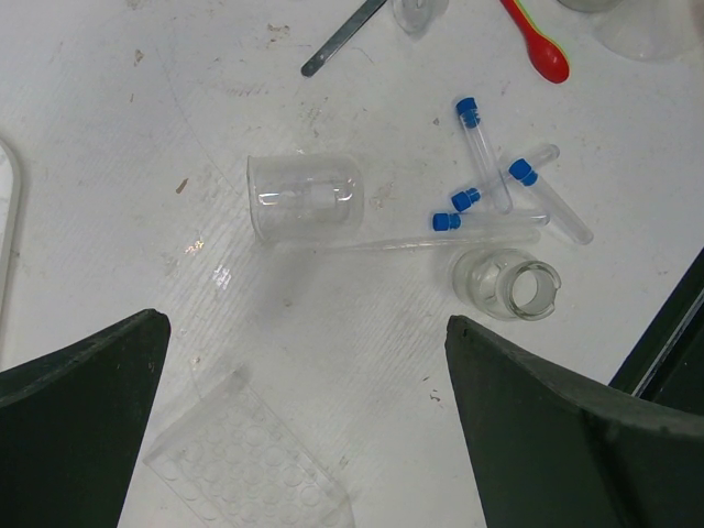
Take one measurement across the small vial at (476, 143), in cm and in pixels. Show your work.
Physical span ≈ 8.4 cm
Endpoints: (460, 101), (502, 212)
Span in the image = sqrt((502 - 460)^2 + (212 - 101)^2) = 119 px
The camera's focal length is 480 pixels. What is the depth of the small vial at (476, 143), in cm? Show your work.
Distance = focal length * physical span / span in the image = 480 * 8.4 / 119 = 33.9 cm
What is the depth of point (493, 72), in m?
0.34
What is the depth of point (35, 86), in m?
0.32
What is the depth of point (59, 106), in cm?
32.4
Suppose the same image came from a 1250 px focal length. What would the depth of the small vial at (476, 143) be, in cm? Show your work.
Distance = focal length * physical span / span in the image = 1250 * 8.4 / 119 = 88.2 cm
